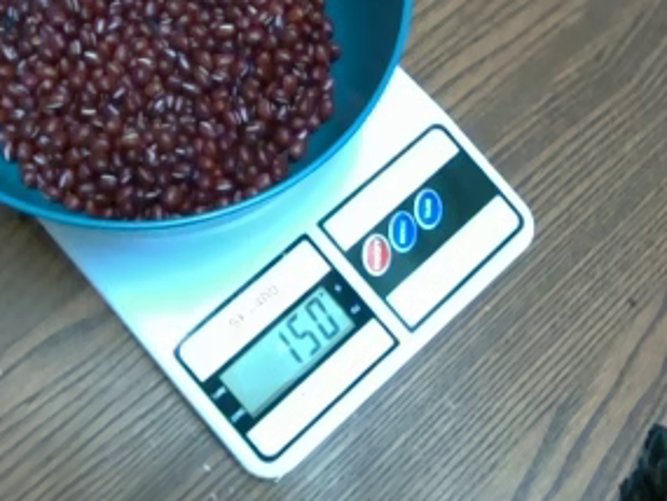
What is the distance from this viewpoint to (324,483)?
293 mm

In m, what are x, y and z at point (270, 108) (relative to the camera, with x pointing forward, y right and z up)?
(0.270, -0.023, 0.051)

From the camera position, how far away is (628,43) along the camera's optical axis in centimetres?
36.1

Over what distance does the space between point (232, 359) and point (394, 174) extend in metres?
0.10

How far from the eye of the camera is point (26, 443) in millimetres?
281

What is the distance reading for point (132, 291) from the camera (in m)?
0.28

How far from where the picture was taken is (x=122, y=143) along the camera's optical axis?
0.831ft

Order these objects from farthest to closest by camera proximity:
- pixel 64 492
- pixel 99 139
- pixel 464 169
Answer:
pixel 464 169
pixel 64 492
pixel 99 139

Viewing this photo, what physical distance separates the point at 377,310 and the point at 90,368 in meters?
0.11

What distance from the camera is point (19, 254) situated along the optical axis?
298 millimetres

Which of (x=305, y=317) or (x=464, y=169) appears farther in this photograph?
(x=464, y=169)

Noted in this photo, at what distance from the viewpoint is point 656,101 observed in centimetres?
35.5

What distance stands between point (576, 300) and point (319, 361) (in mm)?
114

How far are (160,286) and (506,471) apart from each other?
0.15 meters

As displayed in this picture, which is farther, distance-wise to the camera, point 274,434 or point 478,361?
point 478,361

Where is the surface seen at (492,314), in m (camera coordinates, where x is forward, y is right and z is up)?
(0.319, 0.064, -0.026)

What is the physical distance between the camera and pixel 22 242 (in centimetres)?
30.0

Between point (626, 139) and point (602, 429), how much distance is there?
128mm

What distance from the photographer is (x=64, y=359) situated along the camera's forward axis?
0.952 ft

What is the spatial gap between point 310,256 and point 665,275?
0.15 metres

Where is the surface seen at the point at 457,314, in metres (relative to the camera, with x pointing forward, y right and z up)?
(0.316, 0.050, -0.026)

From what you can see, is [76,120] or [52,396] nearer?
[76,120]

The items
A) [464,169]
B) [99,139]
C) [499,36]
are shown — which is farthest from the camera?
[499,36]
